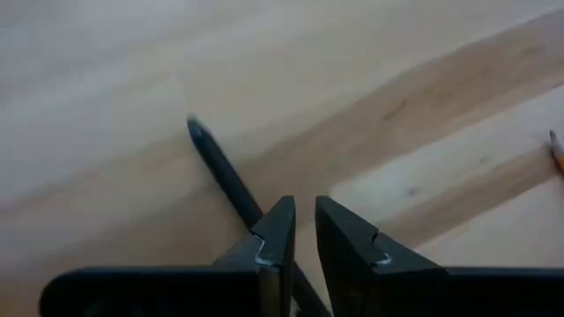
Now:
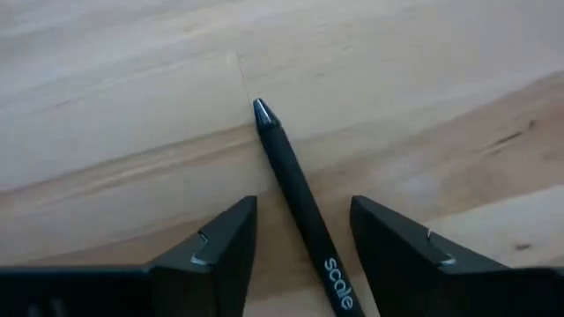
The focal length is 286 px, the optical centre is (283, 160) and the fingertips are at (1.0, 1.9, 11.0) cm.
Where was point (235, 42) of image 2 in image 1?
[177, 67]
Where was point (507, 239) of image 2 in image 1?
[403, 187]
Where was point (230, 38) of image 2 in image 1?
[172, 64]
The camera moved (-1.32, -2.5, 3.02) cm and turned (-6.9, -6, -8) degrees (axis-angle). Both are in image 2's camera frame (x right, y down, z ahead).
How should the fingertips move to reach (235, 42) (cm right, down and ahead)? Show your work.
Same point in image 1: (177, 67)
Lens distortion: small
Without the rotation = (177, 67) rotated by (6.9, 6, 8) degrees = (222, 18)
Disparity in y = 18 - 42 = -24 px
Pixels from centre = 18 - 160 = -142 px
Depth = (focal length · move down - pixels from centre · move ahead) / disparity = (286 · (-2.5) - (-142) · 3.02) / (-24) = (-715 - (-428.84)) / (-24) = -286.16 / (-24) = 11.9 cm
Right of the camera = (x - centre x) · depth / focal length = (235 - 283) · 11.9 / 286 = -2.0 cm
Down from the camera = (y - centre y) · depth / focal length = (42 - 160) · 11.9 / 286 = -4.9 cm
From the fingertips = (right, down, depth) - fingertips = (-2.0, -4.9, 11.9) - (1.0, 1.9, 11.0) = (-3.0, -6.8, 0.9) cm
Is that point where the fingertips would close? no
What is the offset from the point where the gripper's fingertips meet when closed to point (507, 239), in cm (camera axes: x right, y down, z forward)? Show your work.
Same point in image 1: (403, 187)
Lens distortion: small
Without the rotation = (403, 187) rotated by (6.9, 6, 8) degrees = (436, 172)
Disparity in x = 436 - 507 = -71 px
Pixels from centre = 436 - 283 = 153 px
Depth = (focal length · move right - pixels from centre · move ahead) / disparity = (286 · (-1.32) - 153 · 3.02) / (-71) = (-377.52 - 462.06) / (-71) = -839.58 / (-71) = 11.8 cm
Right of the camera = (x - centre x) · depth / focal length = (507 - 283) · 11.8 / 286 = 9.2 cm
Down from the camera = (y - centre y) · depth / focal length = (239 - 160) · 11.8 / 286 = 3.3 cm
From the fingertips = (right, down, depth) - fingertips = (9.2, 3.3, 11.8) - (1.0, 1.9, 11.0) = (8.2, 1.4, 0.8) cm
Is that point where the fingertips would close? no
